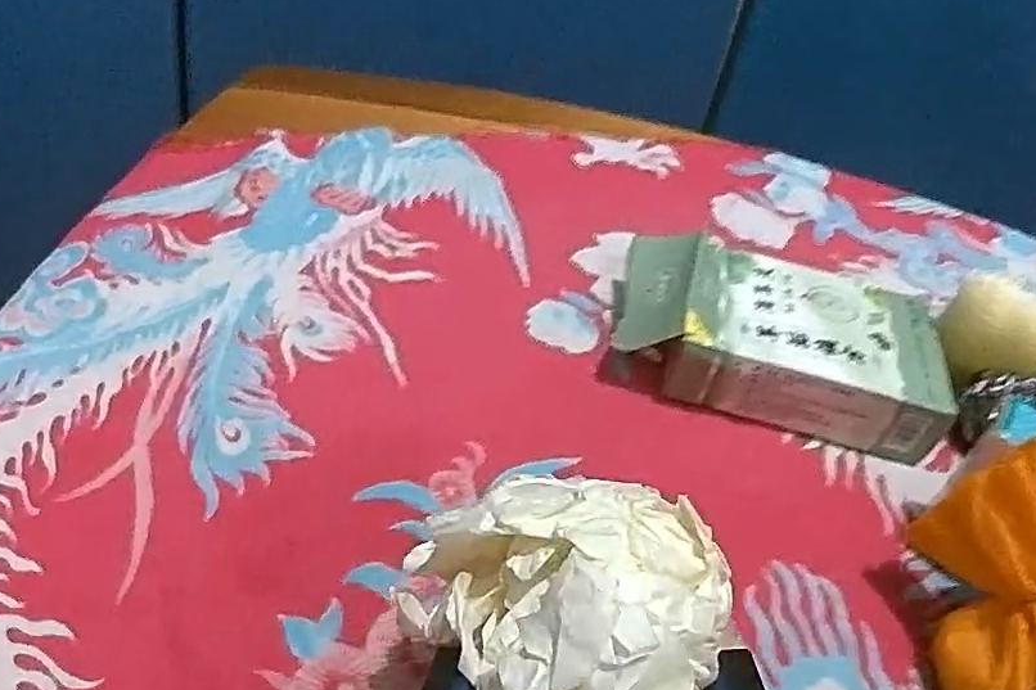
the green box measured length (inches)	4.1
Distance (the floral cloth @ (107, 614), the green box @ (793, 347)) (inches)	7.6
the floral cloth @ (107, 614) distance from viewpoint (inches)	6.0
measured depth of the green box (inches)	8.8
